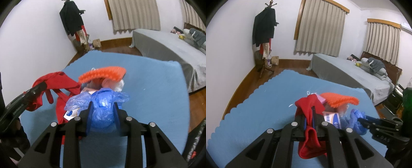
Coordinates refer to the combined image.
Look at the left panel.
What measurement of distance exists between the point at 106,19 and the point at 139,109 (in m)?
2.332

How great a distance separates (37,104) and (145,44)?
148.1 cm

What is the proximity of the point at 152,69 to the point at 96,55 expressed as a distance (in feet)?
1.098

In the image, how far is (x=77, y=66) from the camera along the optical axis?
0.413 metres

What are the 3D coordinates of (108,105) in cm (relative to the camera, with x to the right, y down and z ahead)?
(0.7, 3.0, 11.2)

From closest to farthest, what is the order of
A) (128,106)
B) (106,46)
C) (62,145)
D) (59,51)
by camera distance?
1. (62,145)
2. (128,106)
3. (59,51)
4. (106,46)

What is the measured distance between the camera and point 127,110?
18.0 centimetres

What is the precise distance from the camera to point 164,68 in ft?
0.817

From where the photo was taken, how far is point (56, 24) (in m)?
0.899

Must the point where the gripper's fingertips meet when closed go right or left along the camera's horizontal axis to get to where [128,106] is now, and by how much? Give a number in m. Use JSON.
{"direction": "right", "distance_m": 0.063}

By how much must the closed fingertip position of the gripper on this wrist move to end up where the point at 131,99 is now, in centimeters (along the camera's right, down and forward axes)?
(7.4, 0.2, 7.0)

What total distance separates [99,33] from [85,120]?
2.400 metres

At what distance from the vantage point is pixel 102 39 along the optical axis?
208.3 centimetres

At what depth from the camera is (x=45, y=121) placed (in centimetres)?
19.5

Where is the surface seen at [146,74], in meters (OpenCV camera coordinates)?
(0.155, -0.036, 0.250)

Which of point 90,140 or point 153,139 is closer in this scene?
point 153,139

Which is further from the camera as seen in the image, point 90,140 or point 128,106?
point 128,106

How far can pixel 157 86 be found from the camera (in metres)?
0.207

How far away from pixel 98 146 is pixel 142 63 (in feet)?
1.110

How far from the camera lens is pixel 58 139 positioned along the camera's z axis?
0.052m

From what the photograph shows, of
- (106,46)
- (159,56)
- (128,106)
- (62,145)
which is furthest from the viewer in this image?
(106,46)

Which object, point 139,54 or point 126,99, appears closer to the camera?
point 126,99

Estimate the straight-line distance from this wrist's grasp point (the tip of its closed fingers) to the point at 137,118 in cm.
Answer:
9.3

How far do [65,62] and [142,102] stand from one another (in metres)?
1.418

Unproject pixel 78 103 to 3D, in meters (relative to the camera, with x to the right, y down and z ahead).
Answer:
(-0.038, 0.029, 0.117)

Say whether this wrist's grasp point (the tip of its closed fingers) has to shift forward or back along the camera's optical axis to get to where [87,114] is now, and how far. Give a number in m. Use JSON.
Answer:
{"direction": "back", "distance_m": 0.044}

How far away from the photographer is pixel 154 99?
0.588 ft
